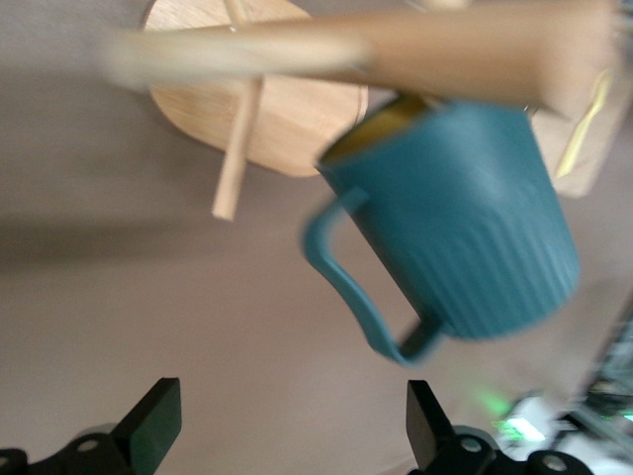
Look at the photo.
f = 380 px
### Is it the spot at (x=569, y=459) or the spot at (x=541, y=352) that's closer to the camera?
The spot at (x=569, y=459)

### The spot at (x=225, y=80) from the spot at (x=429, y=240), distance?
About 24.3 centimetres

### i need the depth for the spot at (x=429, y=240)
About 14.6 centimetres

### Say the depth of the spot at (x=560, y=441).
About 107.3 centimetres

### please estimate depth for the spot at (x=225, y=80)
About 31.2 centimetres

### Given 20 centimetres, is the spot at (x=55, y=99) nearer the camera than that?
No

